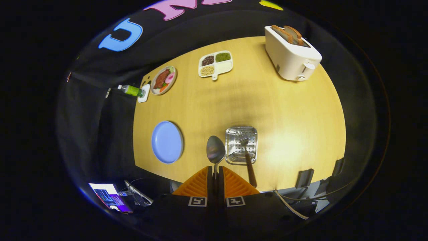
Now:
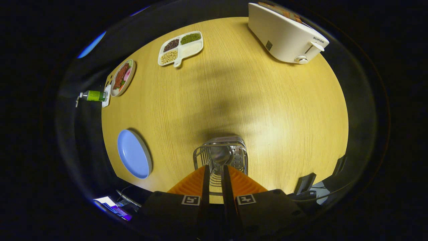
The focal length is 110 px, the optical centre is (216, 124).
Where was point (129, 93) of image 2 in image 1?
[170, 94]
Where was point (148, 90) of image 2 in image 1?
[189, 96]
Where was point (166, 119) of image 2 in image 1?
[202, 118]
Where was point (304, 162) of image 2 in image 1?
[303, 157]
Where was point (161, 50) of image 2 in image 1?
[200, 64]
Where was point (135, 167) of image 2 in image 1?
[164, 154]
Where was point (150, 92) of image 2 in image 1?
[191, 97]
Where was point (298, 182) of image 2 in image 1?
[298, 175]
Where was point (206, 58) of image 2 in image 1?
[235, 76]
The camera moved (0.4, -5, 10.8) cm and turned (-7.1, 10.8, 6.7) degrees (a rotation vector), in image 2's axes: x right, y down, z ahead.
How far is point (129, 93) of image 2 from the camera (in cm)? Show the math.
Same point in image 1: (170, 94)
Lens distortion: too large to triangulate
Estimated depth ≈ 31.9 cm
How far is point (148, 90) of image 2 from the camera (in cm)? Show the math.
Same point in image 1: (189, 96)
Lens distortion: too large to triangulate
Estimated depth ≈ 28.8 cm
